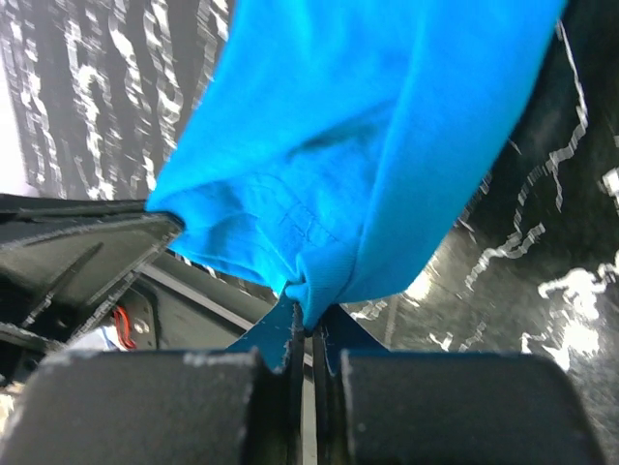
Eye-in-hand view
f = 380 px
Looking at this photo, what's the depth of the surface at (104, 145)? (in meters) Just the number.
0.37

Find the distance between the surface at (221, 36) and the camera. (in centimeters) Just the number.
24

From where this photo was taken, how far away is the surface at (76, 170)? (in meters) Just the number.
0.43

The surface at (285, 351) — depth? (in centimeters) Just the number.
8

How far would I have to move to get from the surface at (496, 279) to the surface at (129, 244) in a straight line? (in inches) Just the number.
7

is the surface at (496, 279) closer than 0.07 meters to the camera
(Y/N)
N.

